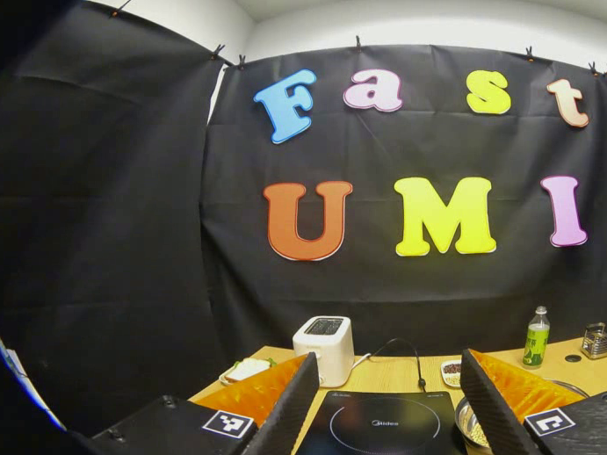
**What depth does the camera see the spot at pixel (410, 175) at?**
~88.5 cm

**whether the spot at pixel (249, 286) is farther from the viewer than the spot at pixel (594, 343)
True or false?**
true

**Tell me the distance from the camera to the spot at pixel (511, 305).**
~69.6 cm

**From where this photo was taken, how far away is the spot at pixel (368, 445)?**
~32.0 cm

